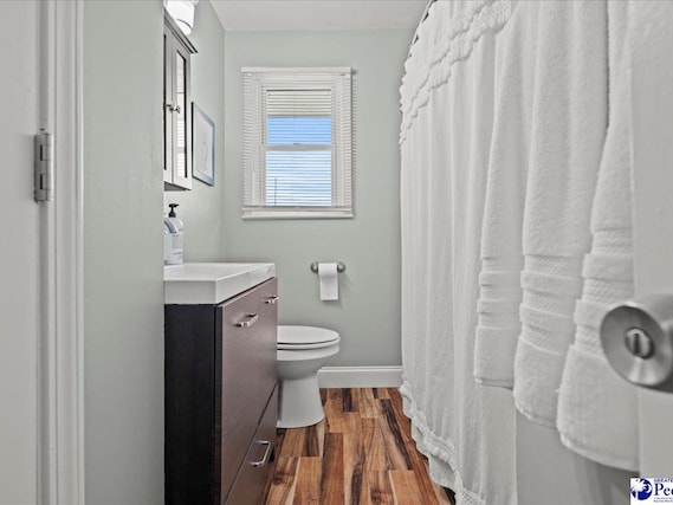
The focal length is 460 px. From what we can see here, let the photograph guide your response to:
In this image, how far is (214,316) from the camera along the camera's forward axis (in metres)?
1.12

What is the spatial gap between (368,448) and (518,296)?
1.42m

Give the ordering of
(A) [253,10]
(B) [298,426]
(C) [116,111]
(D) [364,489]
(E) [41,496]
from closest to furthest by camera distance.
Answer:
(E) [41,496] → (C) [116,111] → (D) [364,489] → (B) [298,426] → (A) [253,10]

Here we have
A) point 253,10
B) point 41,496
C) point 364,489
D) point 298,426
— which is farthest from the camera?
point 253,10

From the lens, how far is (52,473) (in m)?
0.69

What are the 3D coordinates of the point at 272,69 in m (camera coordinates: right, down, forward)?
(-0.41, -1.18, 2.96)

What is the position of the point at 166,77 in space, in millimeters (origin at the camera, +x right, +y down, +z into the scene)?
(-678, -697, 1822)

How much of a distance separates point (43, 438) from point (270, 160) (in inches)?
97.8

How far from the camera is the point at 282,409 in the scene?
235cm

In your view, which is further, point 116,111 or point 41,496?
point 116,111

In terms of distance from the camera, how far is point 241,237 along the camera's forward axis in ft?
9.79

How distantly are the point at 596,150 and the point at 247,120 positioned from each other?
2618 mm

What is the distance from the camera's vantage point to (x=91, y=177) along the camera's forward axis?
0.82 metres

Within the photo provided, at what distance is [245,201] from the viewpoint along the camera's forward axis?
298 cm

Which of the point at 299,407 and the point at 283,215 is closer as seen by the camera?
the point at 299,407

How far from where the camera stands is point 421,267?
194 centimetres

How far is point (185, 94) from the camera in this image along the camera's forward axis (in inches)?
81.2

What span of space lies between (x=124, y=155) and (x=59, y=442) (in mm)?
559

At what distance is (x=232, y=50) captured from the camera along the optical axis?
2981 mm

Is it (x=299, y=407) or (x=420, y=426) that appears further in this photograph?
(x=299, y=407)

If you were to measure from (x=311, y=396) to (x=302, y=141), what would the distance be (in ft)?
5.26

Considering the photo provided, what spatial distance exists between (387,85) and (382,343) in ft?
5.51

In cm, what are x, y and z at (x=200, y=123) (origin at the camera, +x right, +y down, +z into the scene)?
(-71, -67, 239)
